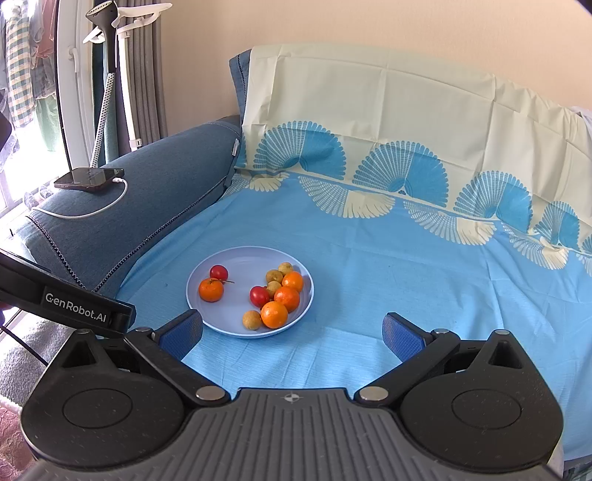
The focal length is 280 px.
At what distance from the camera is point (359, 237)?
569 millimetres

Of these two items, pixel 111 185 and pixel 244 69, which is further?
pixel 244 69

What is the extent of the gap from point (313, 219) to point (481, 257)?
0.40 metres

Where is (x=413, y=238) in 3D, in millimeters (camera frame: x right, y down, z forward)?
(263, -21, 570)

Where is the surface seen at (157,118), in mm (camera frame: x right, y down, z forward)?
(-566, -541, 963)

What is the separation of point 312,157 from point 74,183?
0.58m

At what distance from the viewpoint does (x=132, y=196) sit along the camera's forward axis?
423 mm

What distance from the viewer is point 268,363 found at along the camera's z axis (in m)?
0.33

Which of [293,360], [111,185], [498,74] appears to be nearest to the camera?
[293,360]

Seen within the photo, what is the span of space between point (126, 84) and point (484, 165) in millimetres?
1111

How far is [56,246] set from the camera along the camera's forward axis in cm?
28.7

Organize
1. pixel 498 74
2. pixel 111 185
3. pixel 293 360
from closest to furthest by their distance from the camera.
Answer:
1. pixel 293 360
2. pixel 111 185
3. pixel 498 74

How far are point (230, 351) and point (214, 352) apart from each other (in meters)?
0.02

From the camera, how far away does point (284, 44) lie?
63.2 centimetres

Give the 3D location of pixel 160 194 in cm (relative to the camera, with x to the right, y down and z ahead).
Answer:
(-25.9, -10.6, 48.9)

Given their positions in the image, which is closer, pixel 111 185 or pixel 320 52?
pixel 111 185

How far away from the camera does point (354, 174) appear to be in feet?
2.37

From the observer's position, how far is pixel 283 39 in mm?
708

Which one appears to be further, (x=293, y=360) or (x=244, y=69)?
(x=244, y=69)

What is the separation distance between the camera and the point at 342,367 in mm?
326

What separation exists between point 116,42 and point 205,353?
2.991ft

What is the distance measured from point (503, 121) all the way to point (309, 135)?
55.5cm

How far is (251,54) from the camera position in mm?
671
